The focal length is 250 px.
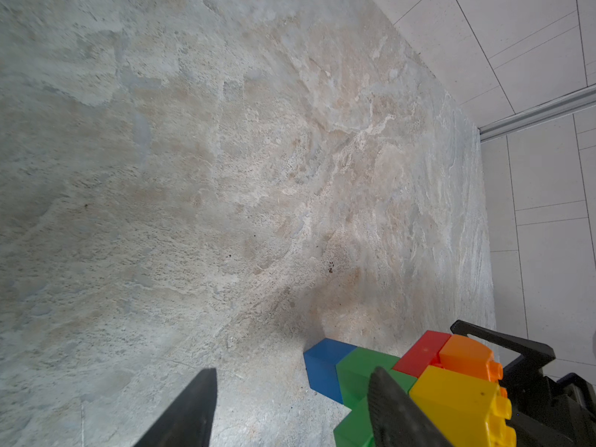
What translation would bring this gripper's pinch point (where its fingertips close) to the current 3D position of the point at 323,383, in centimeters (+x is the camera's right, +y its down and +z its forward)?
(2.3, 7.0, 10.9)

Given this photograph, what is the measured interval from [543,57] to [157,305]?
2.491 feet

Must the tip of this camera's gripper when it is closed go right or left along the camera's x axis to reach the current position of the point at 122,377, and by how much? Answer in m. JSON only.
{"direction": "left", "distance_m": 0.096}

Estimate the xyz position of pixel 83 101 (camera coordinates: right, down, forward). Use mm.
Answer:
(-121, -64, 141)

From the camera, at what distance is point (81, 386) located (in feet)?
0.400

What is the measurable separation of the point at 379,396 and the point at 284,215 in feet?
0.525

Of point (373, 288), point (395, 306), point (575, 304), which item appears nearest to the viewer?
point (373, 288)

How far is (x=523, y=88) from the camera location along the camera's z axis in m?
0.587

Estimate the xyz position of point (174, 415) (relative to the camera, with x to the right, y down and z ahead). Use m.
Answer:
(-0.034, 0.050, 0.066)

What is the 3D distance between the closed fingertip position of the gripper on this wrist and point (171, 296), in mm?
101

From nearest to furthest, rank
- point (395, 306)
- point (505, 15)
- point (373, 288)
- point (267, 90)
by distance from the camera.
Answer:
point (267, 90)
point (373, 288)
point (395, 306)
point (505, 15)

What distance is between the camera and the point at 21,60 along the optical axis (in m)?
0.127

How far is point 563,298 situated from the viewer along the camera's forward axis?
567 mm

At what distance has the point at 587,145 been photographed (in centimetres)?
58.9

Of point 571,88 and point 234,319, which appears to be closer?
point 234,319

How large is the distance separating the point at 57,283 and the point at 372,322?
0.277 m

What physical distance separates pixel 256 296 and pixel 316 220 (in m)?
0.093

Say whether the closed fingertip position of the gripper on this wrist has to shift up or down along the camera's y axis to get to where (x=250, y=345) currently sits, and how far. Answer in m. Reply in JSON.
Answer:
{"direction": "down", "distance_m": 0.033}

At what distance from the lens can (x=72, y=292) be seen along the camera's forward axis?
126 millimetres

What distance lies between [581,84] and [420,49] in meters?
0.388

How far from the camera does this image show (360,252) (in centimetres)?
29.0

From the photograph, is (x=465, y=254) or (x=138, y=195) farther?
(x=465, y=254)

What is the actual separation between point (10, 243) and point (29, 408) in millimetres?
73

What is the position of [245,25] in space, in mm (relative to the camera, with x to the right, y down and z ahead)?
(-46, -160, 224)

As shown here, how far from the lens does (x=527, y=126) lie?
66.7 centimetres

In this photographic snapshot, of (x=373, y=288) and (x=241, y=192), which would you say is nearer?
(x=241, y=192)

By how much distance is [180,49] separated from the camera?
18.2 cm
